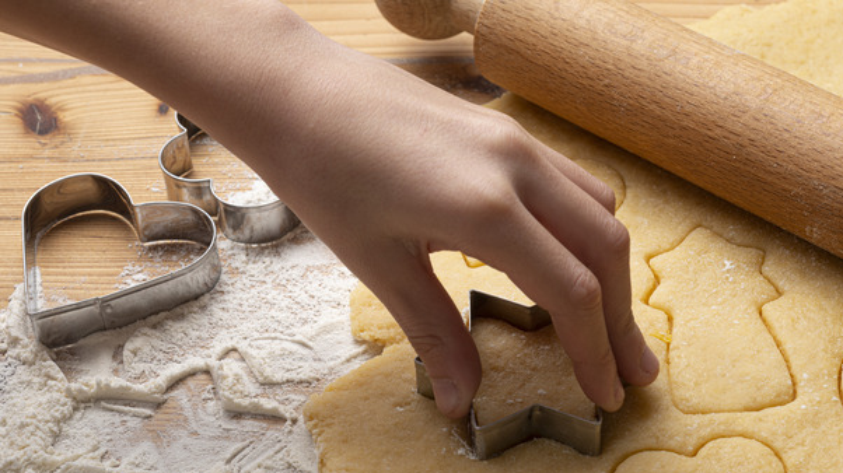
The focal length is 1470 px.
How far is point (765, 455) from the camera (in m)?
0.458
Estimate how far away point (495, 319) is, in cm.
49.1
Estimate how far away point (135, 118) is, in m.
0.589
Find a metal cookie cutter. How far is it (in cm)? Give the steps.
Location: (146, 230)
Edge pixels: (23, 265), (214, 246)
Size in the image = sqrt((214 - 23)^2 + (265 - 246)^2) = 192 px
Real size: about 7.0 cm
Distance = focal length * real size / size in the image = 1470 * 7.0 / 192 = 53.6 cm
